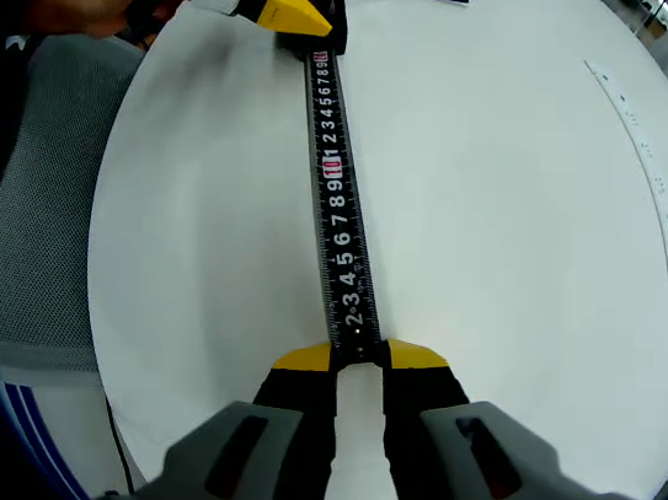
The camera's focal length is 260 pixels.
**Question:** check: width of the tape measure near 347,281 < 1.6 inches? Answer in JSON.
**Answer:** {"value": true}

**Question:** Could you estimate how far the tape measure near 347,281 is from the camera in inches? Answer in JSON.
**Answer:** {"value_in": 4.8}

